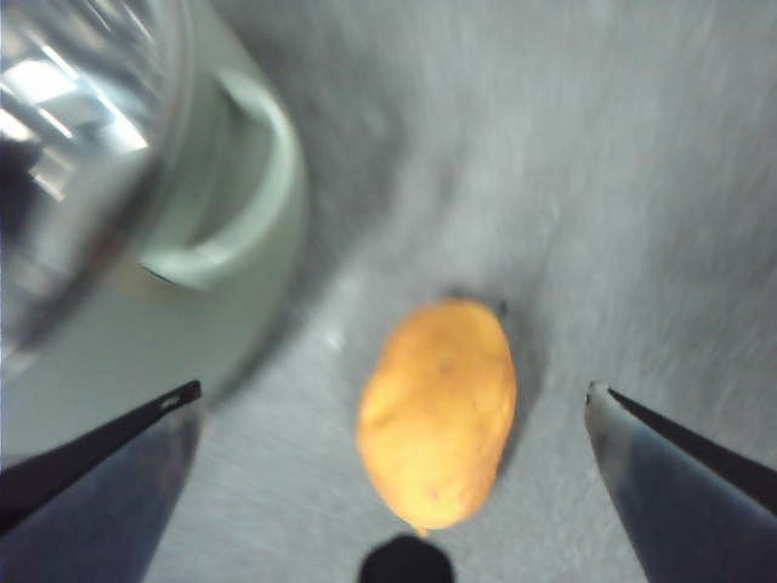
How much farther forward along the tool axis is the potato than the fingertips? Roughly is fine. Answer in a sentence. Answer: In the gripper's forward direction, the gap from the tips to the potato measures 0.08 metres.
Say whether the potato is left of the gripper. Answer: no
